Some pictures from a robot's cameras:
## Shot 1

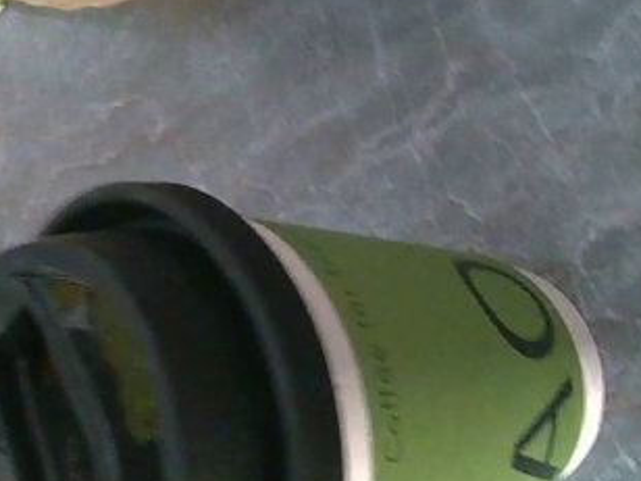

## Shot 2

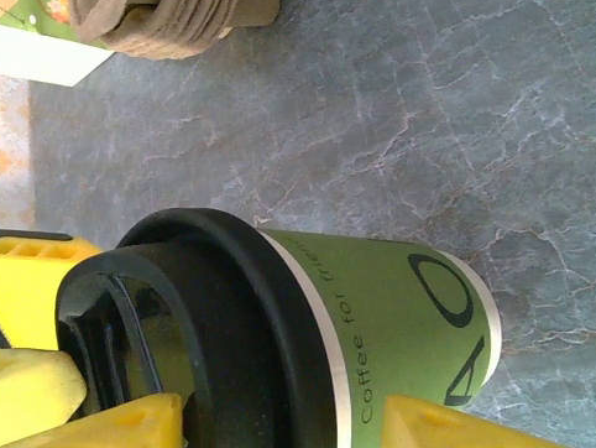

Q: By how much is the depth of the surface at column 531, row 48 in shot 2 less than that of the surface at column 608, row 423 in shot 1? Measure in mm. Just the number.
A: 32
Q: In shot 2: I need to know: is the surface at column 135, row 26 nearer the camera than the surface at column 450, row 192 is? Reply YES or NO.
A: NO
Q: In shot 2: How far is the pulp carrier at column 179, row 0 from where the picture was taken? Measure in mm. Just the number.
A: 200
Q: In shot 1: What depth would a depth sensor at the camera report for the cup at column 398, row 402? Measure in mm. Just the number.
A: 130
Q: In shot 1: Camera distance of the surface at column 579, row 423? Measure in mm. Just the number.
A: 184
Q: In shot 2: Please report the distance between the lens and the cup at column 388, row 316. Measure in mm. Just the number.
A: 119
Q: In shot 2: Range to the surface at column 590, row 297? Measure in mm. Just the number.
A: 151
